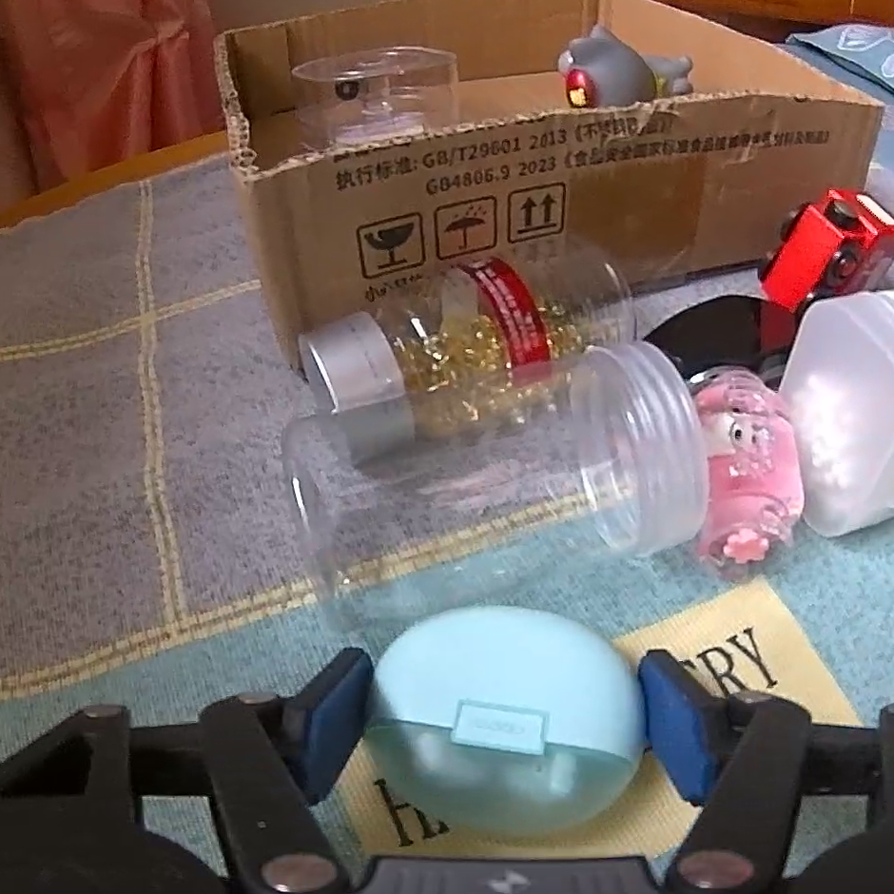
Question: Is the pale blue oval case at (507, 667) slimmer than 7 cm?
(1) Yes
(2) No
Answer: 1

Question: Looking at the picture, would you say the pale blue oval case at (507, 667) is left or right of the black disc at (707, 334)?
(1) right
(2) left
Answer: 2

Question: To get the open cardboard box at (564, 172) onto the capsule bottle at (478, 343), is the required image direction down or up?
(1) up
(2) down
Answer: 2

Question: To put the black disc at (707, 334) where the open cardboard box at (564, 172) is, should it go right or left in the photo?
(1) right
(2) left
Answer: 2

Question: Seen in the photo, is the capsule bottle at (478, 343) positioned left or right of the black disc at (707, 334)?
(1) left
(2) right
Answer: 1

